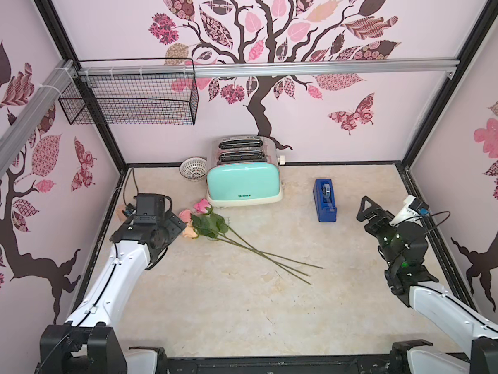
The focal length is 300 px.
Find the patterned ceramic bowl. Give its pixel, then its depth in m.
(192, 167), 1.190 m
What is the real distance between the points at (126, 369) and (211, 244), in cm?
54.2
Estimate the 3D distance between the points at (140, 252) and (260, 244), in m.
0.513
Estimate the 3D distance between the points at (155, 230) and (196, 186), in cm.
55.7
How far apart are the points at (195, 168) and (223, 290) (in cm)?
51.2
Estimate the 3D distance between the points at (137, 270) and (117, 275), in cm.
4.6
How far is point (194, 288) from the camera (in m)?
0.909
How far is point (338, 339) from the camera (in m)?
0.818
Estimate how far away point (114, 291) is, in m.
0.474
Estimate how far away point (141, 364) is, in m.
0.590
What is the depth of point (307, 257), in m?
0.971
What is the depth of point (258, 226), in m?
1.047
